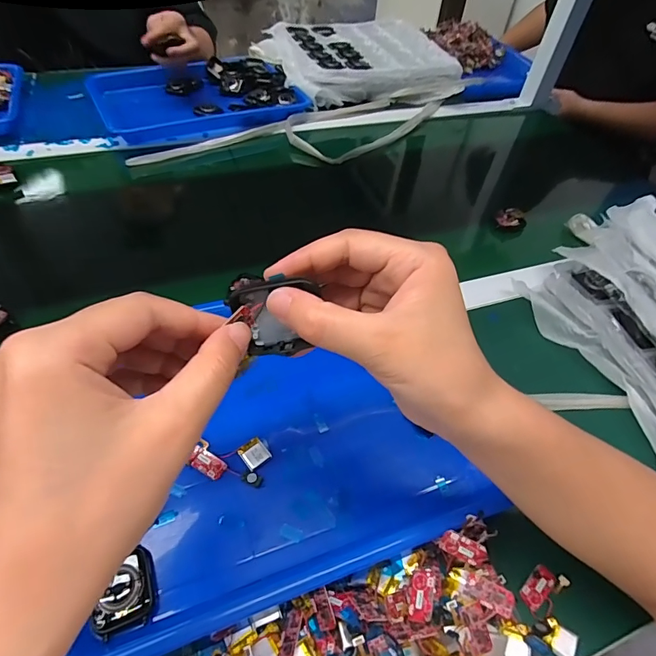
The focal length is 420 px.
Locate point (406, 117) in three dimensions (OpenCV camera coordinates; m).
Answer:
(0.139, -0.371, 0.748)

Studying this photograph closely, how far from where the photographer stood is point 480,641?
25.8cm

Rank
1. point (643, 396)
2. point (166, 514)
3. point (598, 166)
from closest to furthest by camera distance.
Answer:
1. point (166, 514)
2. point (643, 396)
3. point (598, 166)

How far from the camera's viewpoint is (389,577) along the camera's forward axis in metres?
0.282

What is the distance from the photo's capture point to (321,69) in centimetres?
71.4

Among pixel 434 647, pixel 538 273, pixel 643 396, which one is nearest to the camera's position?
pixel 434 647

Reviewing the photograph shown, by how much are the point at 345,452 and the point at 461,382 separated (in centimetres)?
16.8

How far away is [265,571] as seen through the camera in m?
0.284

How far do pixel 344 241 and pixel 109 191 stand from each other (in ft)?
3.403

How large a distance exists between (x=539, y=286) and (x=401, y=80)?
19.24 inches

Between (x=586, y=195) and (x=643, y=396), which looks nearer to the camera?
(x=643, y=396)

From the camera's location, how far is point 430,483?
1.061ft

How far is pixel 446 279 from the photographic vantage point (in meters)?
0.194

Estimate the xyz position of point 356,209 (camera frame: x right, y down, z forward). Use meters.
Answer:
(0.148, -0.608, 2.176)

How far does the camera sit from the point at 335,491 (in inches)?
12.41

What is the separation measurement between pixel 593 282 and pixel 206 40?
86.6 cm

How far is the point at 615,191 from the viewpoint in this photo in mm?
1086

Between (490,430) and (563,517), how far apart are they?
4.03 inches

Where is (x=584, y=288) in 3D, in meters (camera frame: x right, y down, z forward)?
(0.273, -0.042, 0.451)

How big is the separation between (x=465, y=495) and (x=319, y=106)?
67.0 centimetres

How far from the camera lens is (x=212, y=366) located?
0.529ft

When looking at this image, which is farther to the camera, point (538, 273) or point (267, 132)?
point (267, 132)

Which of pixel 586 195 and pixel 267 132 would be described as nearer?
pixel 267 132
